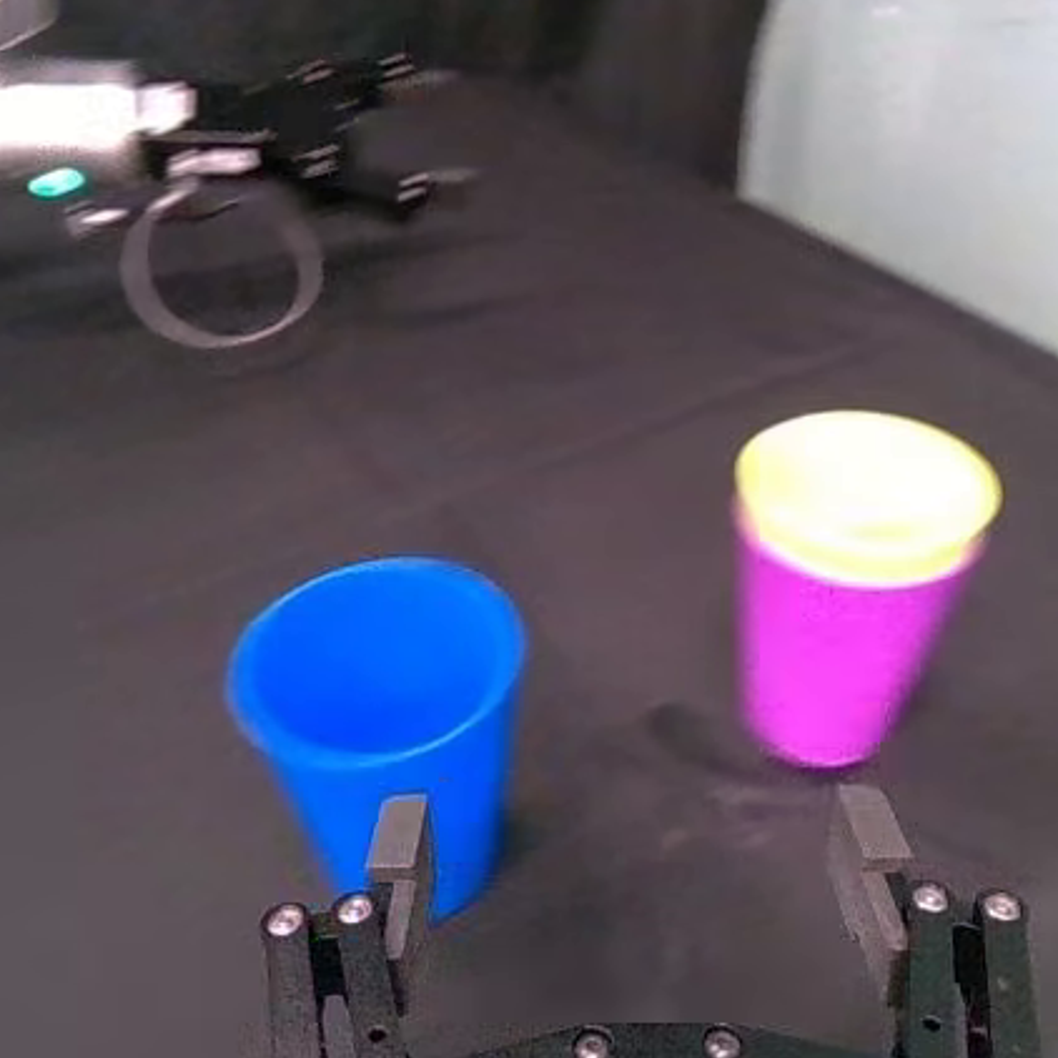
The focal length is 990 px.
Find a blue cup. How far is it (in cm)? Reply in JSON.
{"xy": [372, 683], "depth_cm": 26.8}
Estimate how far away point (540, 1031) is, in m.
0.239
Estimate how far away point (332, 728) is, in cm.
26.3
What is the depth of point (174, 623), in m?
0.351
